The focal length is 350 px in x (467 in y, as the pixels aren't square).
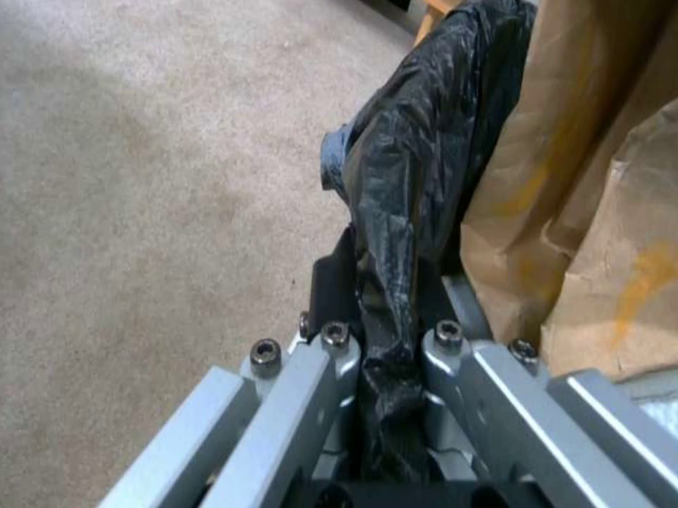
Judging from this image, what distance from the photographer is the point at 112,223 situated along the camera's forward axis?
51.3 centimetres

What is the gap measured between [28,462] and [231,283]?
0.862ft

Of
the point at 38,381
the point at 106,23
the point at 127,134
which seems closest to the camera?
the point at 38,381

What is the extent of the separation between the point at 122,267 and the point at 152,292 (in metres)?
0.054

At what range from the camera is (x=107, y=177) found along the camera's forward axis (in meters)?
0.556

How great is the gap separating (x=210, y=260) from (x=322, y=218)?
0.702ft

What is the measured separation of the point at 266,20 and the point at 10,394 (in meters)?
0.913

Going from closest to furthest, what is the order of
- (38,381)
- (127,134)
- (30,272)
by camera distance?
(38,381), (30,272), (127,134)

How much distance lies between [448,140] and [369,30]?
1.199m

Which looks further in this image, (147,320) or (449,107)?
(147,320)

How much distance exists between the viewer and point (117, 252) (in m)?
0.492

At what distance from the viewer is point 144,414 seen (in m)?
0.397

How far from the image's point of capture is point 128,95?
67.1cm

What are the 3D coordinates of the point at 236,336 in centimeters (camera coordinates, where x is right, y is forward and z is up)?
(-14.1, 47.9, -8.6)

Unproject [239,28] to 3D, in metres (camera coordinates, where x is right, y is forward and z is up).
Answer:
(-0.272, 0.942, 0.463)

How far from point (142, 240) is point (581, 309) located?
54.1 cm

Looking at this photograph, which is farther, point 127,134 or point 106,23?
point 106,23

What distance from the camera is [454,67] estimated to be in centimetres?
12.4

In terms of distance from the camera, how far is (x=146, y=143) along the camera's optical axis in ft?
2.028

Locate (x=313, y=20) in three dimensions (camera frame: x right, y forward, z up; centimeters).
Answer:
(-8.1, 110.7, 56.1)

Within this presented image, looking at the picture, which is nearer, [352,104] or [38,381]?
[38,381]

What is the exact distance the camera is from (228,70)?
81.8cm

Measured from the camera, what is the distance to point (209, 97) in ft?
2.429
